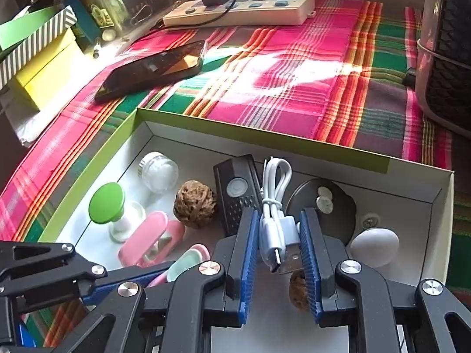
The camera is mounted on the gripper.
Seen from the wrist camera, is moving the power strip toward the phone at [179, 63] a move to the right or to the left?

left

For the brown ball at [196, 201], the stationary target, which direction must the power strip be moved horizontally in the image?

left

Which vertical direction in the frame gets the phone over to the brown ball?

down

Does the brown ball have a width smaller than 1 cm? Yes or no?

No

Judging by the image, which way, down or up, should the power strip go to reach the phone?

down

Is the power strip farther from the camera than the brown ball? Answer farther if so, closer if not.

farther

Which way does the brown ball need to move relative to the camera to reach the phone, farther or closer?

farther

